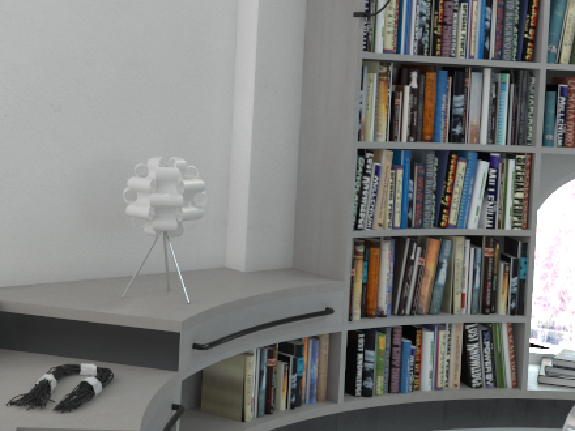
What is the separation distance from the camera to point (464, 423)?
17.5ft

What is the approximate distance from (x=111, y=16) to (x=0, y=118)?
62cm

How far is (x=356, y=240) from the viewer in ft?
16.7

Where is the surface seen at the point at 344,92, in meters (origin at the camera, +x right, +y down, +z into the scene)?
(0.24, -0.52, 4.88)

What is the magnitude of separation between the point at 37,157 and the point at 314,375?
1490 mm

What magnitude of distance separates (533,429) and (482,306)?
606 mm

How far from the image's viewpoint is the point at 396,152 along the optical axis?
5.09 meters

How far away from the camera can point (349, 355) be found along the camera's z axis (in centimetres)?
513

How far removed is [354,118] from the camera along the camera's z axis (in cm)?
484

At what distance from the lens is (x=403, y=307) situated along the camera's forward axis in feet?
17.0

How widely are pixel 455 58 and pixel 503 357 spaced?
1395mm

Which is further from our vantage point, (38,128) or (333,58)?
(333,58)

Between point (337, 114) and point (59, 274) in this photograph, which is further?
point (337, 114)

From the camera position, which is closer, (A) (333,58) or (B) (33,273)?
(B) (33,273)

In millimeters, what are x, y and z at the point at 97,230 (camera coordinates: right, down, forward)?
(-759, 58, 4637)

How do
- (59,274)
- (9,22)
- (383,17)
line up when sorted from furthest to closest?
(383,17) → (59,274) → (9,22)

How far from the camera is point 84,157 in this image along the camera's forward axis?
14.9 ft

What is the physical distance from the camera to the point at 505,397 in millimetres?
5373

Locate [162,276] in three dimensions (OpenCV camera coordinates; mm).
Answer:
(-514, 247, 4802)

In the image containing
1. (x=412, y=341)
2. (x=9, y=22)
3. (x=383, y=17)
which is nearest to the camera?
(x=9, y=22)

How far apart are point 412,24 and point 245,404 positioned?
175 centimetres

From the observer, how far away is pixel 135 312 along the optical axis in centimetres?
408

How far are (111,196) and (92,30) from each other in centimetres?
67
